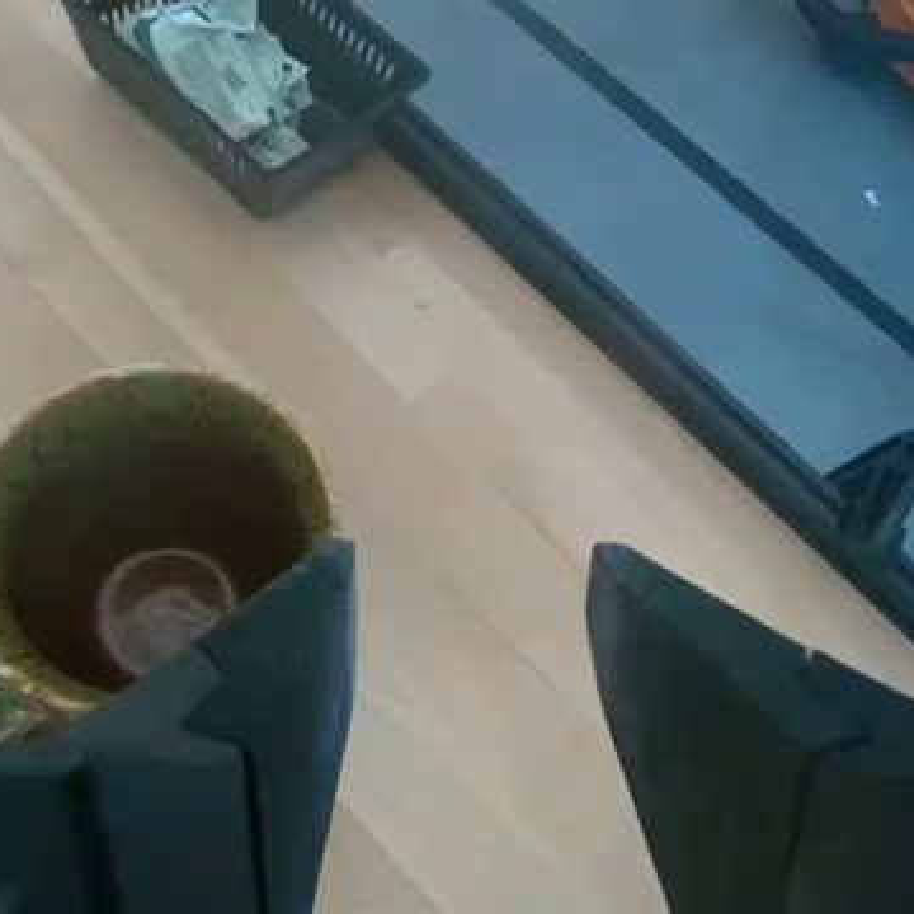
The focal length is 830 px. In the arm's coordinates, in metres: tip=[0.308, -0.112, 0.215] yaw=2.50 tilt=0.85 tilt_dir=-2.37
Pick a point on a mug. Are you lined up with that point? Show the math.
Mug: pixel (148, 506)
Where the gripper would land if it went straight down: (307, 768)
Offset right in the picture ~ -0.064 m
Offset up in the picture ~ 0.079 m
Picture right, in the arm's axes = (cos(yaw), sin(yaw)) = (cos(2.50), sin(2.50)) = (-0.801, 0.598)
Picture up, in the arm's axes = (-sin(yaw), cos(yaw)) = (-0.598, -0.801)
Move = offset right * picture right + offset up * picture up = -0.064 * (-0.801, 0.598) + 0.079 * (-0.598, -0.801) = (0.004, -0.102) m
Goal = tip + move = (0.308, -0.112) + (0.004, -0.102) = (0.312, -0.214) m
Length of the move = sqrt(0.004**2 + (-0.102)**2) = 0.102 m
Lined up (within 0.02 m)? 0.102 >= 0.02, so no
